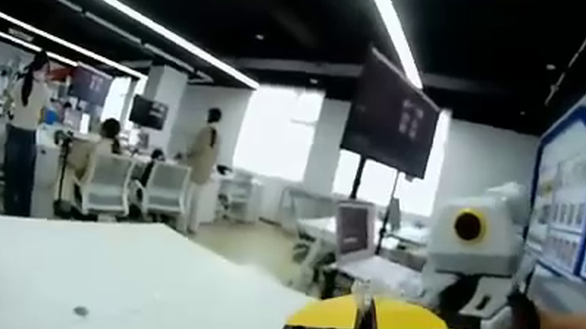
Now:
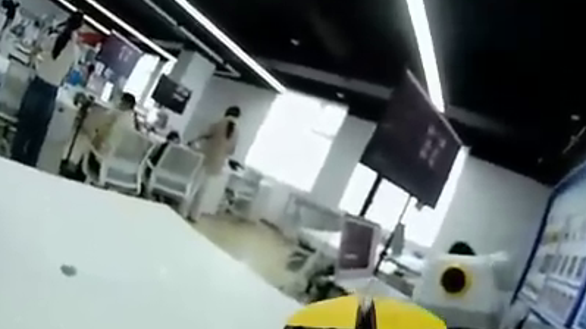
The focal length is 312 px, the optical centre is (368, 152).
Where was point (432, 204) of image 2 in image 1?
[421, 175]
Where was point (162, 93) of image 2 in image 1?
[138, 113]
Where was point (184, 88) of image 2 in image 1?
[159, 104]
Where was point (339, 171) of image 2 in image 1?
[327, 156]
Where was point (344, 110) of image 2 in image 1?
[321, 95]
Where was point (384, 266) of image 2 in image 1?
[385, 243]
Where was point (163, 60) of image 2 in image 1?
[135, 80]
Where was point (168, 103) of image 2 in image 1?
[146, 122]
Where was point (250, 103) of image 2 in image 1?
[228, 105]
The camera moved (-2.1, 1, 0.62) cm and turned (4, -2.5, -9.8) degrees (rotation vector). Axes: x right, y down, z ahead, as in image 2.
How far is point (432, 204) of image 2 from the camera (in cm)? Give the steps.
Match in image 1: (421, 175)
Lens distortion: small
Corrected for the turn = (421, 175) rotated by (-4, 2.5, 9.8) degrees = (429, 207)
Shift in x = 429 - 432 = -3 px, too small to triangulate
Depth: about 135.0 cm
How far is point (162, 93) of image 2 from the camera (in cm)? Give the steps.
Match in image 1: (138, 113)
Lens distortion: too large to triangulate
Depth: about 300.9 cm
